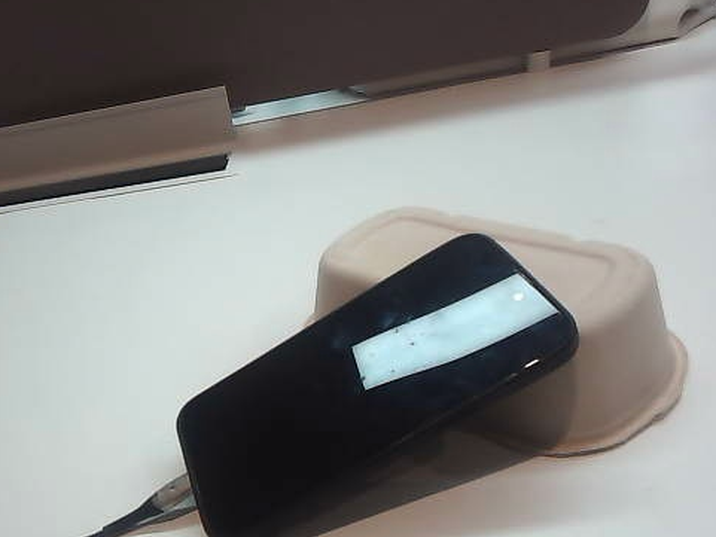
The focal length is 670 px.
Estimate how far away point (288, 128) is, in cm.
71.2
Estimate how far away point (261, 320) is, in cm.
41.0
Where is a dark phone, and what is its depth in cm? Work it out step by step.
Location: (460, 329)
Edges: (195, 496), (534, 281)
Size in the image = √((534 − 195)² + (496 − 281)²) = 401 px
True size ≈ 16.1 cm
Depth = focal length × true size / size in the image = 670 × 16.1 / 401 = 26.9 cm
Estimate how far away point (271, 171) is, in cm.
61.9
